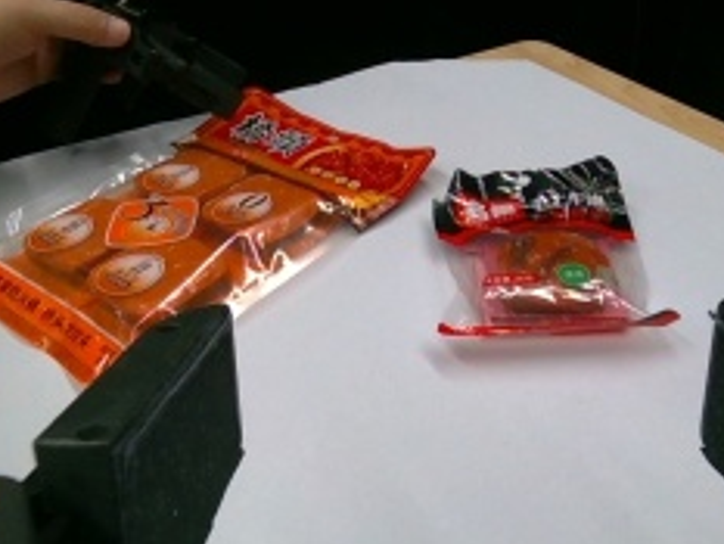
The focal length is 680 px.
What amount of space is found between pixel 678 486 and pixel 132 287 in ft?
0.91

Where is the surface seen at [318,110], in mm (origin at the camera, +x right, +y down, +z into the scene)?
(-34, -133, 565)

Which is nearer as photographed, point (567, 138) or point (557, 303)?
point (557, 303)

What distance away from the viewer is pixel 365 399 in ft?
1.03

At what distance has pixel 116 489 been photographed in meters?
0.07

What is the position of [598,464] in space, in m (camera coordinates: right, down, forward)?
(0.099, 0.081, 0.274)

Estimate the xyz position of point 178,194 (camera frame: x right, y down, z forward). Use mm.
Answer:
(-114, -48, 435)

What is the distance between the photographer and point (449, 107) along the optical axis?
1.813ft

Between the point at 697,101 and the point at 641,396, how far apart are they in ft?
4.99

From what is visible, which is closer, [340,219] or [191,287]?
[191,287]

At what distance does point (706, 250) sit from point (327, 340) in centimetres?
22.5

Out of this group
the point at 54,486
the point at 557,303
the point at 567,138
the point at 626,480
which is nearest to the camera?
the point at 54,486

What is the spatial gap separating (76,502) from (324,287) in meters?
0.32

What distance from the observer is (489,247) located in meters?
0.38

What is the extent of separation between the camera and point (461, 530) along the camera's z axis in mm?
257

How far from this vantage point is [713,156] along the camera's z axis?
45.9 cm

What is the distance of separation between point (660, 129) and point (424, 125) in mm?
179

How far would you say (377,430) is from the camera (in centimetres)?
29.9

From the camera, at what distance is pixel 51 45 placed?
0.46m

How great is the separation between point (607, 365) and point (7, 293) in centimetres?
32.4

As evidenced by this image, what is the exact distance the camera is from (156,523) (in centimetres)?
7.2

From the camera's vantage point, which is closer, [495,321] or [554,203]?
[495,321]

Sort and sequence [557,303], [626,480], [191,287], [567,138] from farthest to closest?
[567,138]
[191,287]
[557,303]
[626,480]
